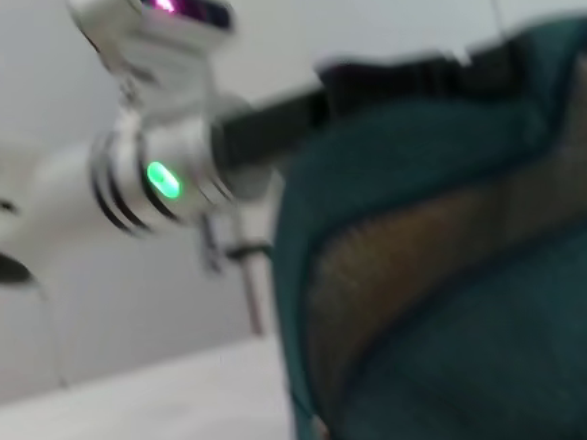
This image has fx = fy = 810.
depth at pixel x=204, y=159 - 0.40m
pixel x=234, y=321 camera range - 1.58m
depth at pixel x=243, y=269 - 1.58m
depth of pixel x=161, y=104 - 0.44m
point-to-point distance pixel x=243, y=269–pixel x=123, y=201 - 1.16m
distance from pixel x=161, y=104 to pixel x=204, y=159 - 0.06m
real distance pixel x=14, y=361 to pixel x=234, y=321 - 0.40m
